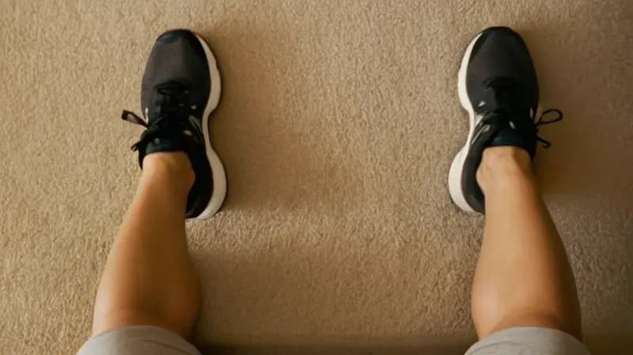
| width of the pair of sneakers at pixel [198, 97] | 0.63 m |
| estimated depth of the pair of sneakers at pixel [198, 97] | 1.32 m |
| length of the rubber outsole at pixel [210, 150] | 0.26 m |
